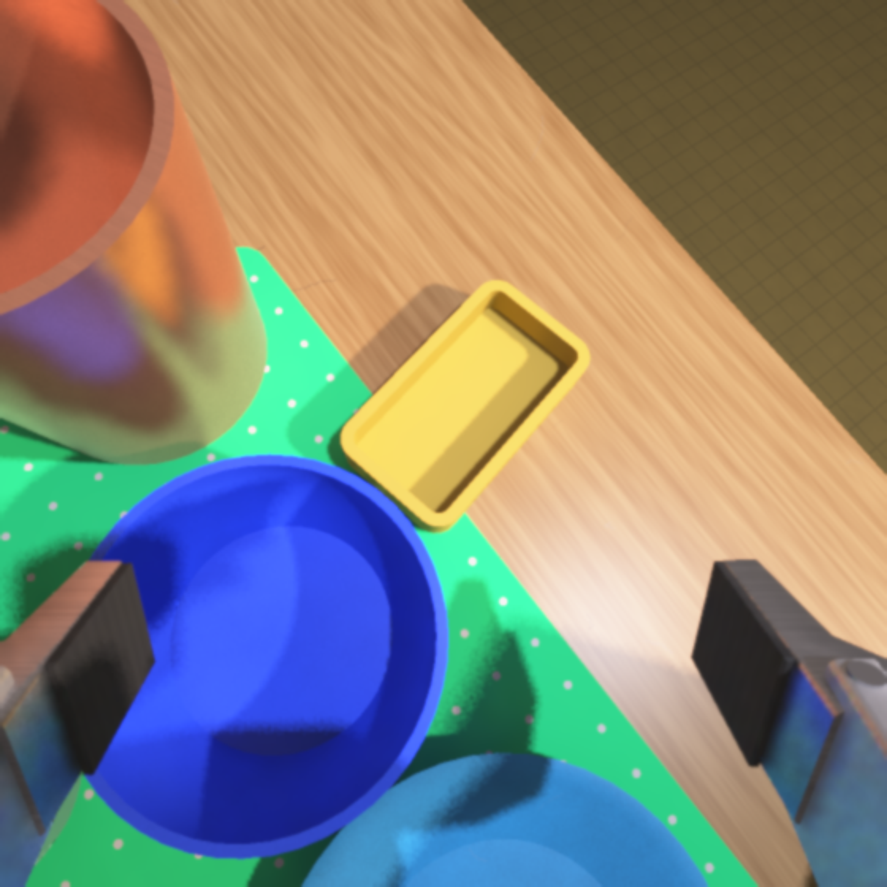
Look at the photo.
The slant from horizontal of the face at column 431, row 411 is 0°.
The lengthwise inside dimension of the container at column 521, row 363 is 77 millimetres.
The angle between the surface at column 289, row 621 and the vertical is 90°.
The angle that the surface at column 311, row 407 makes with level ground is 0°.
